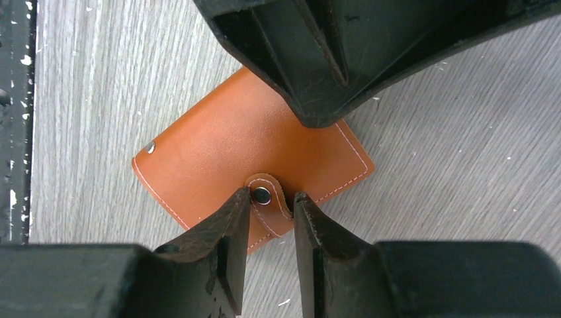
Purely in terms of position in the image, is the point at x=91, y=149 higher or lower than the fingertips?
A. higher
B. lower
A
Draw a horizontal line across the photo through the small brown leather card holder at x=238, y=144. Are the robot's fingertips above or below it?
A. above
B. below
B
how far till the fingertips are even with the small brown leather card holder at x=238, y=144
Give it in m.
0.014 m
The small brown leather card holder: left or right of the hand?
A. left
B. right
A
